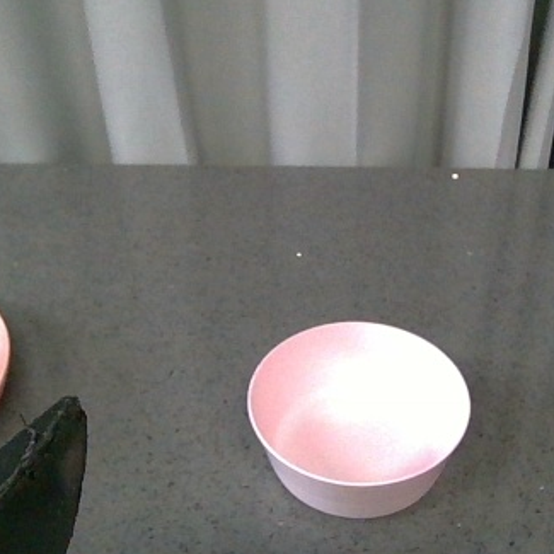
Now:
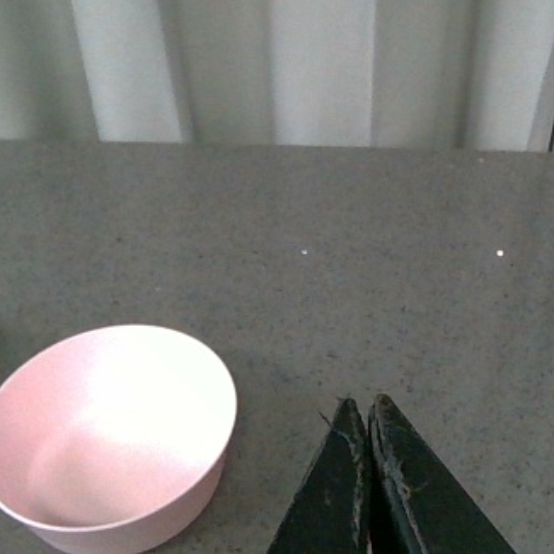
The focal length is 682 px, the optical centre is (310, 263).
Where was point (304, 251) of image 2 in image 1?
[298, 253]
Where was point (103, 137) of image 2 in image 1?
[116, 160]
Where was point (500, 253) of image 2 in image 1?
[470, 253]
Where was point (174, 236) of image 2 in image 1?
[184, 242]
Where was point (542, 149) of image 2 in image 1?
[509, 166]
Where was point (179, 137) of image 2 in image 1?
[186, 159]
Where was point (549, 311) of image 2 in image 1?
[511, 299]
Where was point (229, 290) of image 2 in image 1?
[233, 286]
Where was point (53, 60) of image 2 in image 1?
[72, 92]
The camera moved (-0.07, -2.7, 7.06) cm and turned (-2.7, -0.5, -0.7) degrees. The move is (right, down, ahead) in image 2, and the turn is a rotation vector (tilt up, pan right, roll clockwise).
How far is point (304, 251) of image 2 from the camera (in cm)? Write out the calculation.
In image 1: (298, 253)
Lens distortion: small
With the camera's turn undone = (298, 253) rotated by (2.7, 0.5, 0.7) degrees = (304, 221)
Disparity in y = 221 - 251 = -30 px
Pixels from centre = 221 - 263 = -42 px
Depth = (focal length * move down - pixels from centre * move ahead) / disparity = (682 * (-2.7) - (-42) * 7.06) / (-30) = (-1841.4 - (-296.52)) / (-30) = -1544.88 / (-30) = 51.5 cm
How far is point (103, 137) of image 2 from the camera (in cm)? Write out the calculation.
In image 1: (116, 160)
Lens distortion: small
With the camera's turn undone = (116, 160) rotated by (2.7, 0.5, 0.7) degrees = (122, 125)
Disparity in x = 122 - 103 = 19 px
Pixels from centre = 122 - 310 = -188 px
Depth = (focal length * move right - pixels from centre * move ahead) / disparity = (682 * (-0.07) - (-188) * 7.06) / 19 = (-47.74 - (-1327.28)) / 19 = 1279.54 / 19 = 67.3 cm
